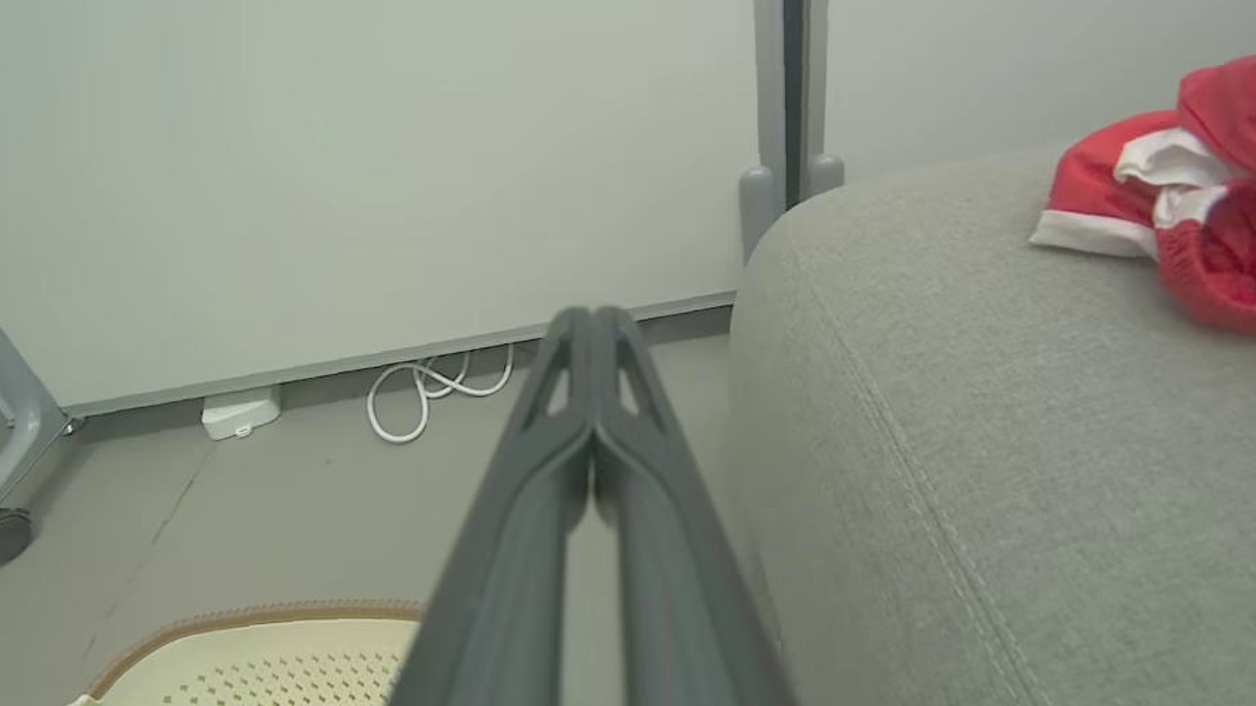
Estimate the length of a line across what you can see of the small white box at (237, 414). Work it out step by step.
True size ≈ 10.0 cm
Edge pixels: (202, 421), (280, 407)
Size in pixels = sqrt((280 - 202)^2 + (421 - 407)^2) = 79 px
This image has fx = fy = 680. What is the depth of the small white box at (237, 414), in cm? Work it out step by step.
Distance = focal length * true size / size in pixels = 680 * 10.0 / 79 = 86.1 cm
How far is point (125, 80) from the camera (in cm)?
67.3
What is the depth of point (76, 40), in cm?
65.0
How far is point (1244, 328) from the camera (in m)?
0.253
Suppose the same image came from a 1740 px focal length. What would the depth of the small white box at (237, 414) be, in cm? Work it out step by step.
Distance = focal length * true size / size in pixels = 1740 * 10.0 / 79 = 220.3 cm
